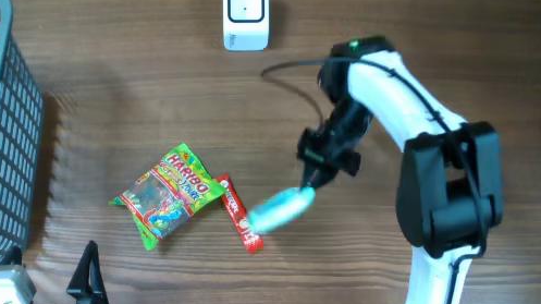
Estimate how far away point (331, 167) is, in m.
0.780
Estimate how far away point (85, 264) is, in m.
0.563
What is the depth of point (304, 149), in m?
0.760
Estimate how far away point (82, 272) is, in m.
0.553
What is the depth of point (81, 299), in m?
0.551
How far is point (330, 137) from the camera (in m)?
0.749
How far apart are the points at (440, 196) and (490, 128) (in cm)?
8.6
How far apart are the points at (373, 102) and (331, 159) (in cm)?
15.2
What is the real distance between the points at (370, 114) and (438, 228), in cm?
24.8
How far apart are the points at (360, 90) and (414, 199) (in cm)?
18.5
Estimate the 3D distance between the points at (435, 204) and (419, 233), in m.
0.038
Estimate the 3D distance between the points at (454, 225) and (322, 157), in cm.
26.7
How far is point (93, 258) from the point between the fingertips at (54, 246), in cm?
5.5
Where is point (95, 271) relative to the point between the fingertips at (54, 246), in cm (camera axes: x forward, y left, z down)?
-1.9, -5.5, 2.7
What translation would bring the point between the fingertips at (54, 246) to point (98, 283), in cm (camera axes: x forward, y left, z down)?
-2.3, -5.9, 4.0
